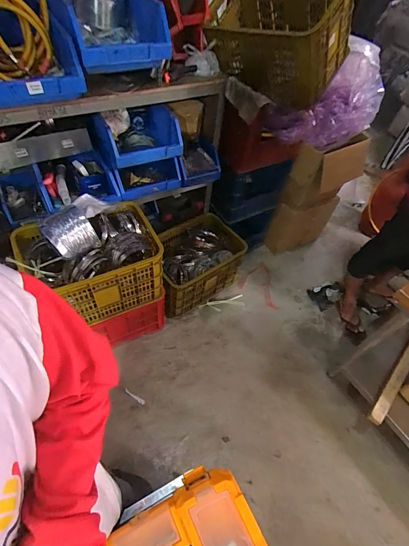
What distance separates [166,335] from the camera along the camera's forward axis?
1.619 meters

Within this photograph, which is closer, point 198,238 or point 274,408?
point 274,408

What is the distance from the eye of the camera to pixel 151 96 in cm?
120.7

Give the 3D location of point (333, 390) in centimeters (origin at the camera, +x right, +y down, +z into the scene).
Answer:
(66.1, 60.6, 148.3)

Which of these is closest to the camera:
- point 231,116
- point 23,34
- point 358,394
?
point 23,34

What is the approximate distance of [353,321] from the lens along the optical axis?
5.822ft

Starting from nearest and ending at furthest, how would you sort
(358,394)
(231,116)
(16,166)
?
1. (16,166)
2. (231,116)
3. (358,394)

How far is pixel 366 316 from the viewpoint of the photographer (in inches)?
72.55

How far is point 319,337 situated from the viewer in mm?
1681

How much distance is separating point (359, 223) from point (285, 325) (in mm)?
1190

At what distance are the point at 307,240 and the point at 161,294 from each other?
3.669ft

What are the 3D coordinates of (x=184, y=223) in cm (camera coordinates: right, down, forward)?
(-11.4, -26.3, 169.0)

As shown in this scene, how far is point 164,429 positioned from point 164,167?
47.67 inches

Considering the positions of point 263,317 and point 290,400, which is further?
point 263,317

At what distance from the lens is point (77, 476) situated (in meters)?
0.308

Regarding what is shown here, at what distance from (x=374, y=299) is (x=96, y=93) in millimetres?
1803

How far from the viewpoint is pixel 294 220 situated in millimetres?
1840

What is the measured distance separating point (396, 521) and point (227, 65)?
2058 mm

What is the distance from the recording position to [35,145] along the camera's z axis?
119.2 cm

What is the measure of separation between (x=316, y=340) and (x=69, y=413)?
1.575 meters

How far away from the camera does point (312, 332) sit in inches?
67.02

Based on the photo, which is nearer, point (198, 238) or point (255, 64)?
point (255, 64)

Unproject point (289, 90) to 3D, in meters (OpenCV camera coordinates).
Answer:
(0.352, -0.747, 1.317)
